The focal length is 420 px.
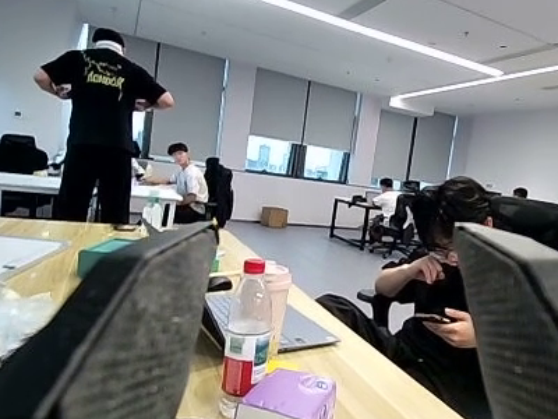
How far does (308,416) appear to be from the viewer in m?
0.48

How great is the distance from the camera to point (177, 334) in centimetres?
8.2

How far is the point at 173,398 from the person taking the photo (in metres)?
0.08

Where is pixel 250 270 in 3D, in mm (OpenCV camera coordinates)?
(-37, 82, 582)

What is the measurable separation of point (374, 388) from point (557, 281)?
63.5cm

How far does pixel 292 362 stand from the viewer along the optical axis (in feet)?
2.25

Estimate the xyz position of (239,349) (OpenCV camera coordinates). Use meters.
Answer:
(-0.049, 0.179, 0.557)

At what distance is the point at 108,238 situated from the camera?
4.135 ft

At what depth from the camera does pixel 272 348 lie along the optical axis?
64.7 centimetres

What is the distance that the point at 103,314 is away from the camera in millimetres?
63

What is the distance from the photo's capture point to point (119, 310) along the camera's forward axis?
6.5 centimetres

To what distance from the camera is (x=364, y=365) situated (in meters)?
0.70

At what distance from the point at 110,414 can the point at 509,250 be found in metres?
0.07

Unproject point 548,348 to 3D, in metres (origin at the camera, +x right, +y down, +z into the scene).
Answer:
(0.040, 0.021, 0.060)
